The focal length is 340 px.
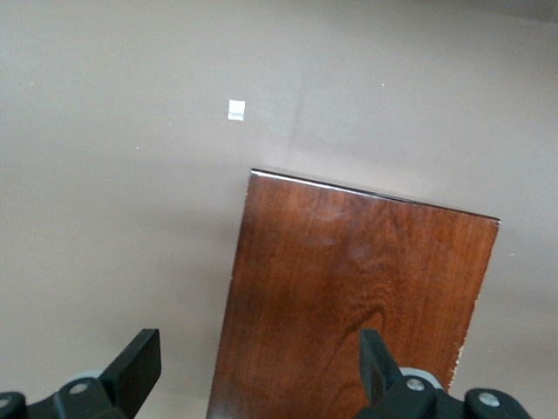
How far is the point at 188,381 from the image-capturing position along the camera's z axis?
592 millimetres

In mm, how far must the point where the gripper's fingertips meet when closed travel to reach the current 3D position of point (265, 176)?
194

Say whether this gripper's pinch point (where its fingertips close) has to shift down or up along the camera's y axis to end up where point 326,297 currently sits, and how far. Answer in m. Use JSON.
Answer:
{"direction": "down", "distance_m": 0.025}

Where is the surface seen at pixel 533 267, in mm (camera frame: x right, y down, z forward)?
(422, 91, 562)

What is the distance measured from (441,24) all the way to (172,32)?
40.8cm

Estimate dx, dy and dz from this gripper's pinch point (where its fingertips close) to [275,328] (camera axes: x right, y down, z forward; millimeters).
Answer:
(4, 59, 191)

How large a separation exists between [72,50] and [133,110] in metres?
0.126

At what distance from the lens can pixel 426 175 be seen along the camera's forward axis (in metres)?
0.541

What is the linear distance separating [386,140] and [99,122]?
45.2 cm

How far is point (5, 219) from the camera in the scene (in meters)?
0.549

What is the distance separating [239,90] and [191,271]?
301 mm

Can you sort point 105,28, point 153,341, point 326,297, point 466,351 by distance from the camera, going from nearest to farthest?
1. point 153,341
2. point 326,297
3. point 105,28
4. point 466,351

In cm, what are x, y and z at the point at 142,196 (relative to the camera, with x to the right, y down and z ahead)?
(-22.5, -2.7, 54.4)

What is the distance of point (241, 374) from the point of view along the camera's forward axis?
36.3 cm

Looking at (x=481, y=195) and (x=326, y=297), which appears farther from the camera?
(x=481, y=195)

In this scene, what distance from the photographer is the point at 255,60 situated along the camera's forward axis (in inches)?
20.23

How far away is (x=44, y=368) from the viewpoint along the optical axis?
58.7 cm

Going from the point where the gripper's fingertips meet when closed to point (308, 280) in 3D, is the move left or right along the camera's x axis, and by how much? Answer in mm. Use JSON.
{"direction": "right", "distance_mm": 38}

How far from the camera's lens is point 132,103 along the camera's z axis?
0.523 m

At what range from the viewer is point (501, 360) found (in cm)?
58.6

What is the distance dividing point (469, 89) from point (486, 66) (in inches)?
1.64

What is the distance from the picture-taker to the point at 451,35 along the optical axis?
509 mm

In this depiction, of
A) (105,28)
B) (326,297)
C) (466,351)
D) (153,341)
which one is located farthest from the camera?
(466,351)

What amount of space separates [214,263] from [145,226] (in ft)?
0.417

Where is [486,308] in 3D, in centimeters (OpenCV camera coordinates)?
(35.1, 16.2, 57.2)

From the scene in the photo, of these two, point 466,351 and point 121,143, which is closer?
point 121,143

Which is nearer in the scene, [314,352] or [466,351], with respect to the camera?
[314,352]
